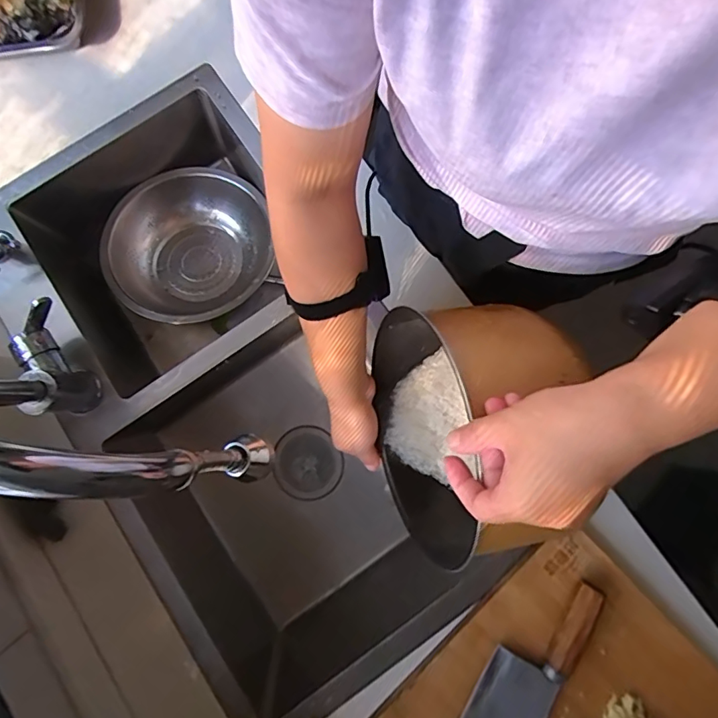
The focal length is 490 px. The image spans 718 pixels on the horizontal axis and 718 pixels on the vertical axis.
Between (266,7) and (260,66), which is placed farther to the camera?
(260,66)

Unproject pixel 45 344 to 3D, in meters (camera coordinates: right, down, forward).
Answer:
(-0.352, -0.017, 0.512)

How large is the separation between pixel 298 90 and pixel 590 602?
1.873 ft

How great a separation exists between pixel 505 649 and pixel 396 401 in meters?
0.280

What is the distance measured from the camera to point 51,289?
0.625 meters

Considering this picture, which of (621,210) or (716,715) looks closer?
(621,210)

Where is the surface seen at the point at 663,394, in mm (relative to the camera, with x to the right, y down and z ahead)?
(163, 16, 293)

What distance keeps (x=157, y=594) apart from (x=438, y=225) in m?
0.519

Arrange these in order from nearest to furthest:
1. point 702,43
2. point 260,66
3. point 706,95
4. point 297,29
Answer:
point 702,43 → point 706,95 → point 297,29 → point 260,66

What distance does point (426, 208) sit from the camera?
0.498m

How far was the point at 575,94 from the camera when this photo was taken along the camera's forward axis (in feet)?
0.750

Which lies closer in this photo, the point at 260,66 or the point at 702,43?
the point at 702,43

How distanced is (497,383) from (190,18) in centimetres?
63.5

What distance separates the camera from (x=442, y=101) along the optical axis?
0.831ft

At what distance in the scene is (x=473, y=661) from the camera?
1.929ft

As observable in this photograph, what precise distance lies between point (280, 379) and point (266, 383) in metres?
0.024

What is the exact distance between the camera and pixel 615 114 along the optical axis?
226 mm

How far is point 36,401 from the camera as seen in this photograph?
47.1 centimetres

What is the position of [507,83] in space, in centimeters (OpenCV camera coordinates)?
(7.2, -13.6, 23.4)

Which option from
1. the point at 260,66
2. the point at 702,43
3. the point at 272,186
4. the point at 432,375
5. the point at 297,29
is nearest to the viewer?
the point at 702,43

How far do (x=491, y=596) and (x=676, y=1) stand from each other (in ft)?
1.872

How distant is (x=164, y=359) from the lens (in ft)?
2.588

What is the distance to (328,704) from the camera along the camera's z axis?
1.932ft
